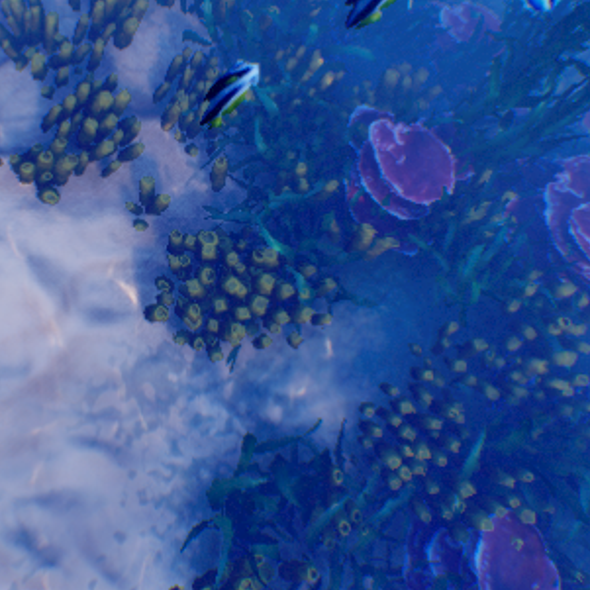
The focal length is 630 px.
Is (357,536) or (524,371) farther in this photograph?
(524,371)

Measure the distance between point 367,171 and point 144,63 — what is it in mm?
2886

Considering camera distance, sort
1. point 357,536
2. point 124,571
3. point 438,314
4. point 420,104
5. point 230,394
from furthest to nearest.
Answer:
point 420,104, point 438,314, point 230,394, point 357,536, point 124,571

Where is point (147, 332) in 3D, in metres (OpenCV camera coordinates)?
(-1.59, 0.38, 6.57)

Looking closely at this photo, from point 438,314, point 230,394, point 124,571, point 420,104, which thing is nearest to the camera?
point 124,571

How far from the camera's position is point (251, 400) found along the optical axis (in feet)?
22.9

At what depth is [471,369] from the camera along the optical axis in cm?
737

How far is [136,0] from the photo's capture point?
22.0ft

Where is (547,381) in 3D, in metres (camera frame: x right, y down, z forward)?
(2.47, 0.81, 7.11)

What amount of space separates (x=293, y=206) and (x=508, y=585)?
413 centimetres

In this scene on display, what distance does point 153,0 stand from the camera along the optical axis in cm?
722

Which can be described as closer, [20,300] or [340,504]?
[20,300]

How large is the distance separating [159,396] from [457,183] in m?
4.18

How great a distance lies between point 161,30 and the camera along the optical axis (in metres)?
7.21

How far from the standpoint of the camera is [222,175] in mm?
6655

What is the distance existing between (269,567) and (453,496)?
191 cm

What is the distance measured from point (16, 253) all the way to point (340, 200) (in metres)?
3.66

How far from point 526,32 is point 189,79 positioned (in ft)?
12.6

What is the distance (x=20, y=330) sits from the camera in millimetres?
5878

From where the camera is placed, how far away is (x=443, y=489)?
22.5 feet

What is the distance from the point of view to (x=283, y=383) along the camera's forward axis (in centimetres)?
704

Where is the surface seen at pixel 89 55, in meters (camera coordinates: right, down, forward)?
(-2.37, -2.76, 6.66)

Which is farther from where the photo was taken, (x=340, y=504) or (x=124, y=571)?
(x=340, y=504)
